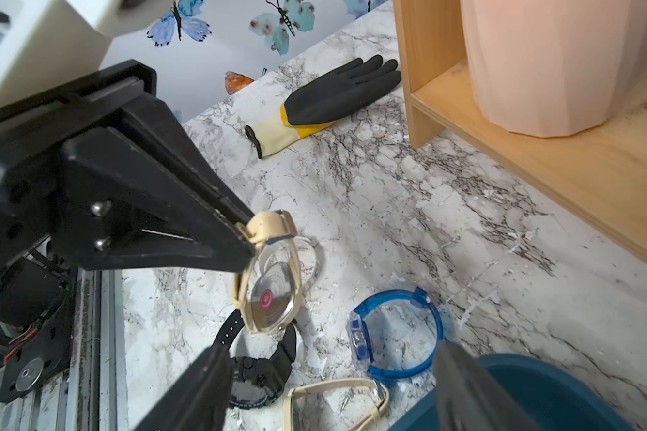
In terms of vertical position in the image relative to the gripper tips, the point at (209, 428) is further down.
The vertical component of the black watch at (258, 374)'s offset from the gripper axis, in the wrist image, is 14.6 cm down.
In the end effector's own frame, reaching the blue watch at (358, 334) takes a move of 2.7 cm right, 12.4 cm down and 11.2 cm forward.
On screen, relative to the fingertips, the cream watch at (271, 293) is higher.
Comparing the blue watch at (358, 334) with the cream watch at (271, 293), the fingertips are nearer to the cream watch.
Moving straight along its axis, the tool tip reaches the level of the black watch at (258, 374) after 9.6 cm.
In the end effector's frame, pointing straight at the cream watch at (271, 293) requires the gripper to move down.
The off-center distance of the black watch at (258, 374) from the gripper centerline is 4.9 cm left.
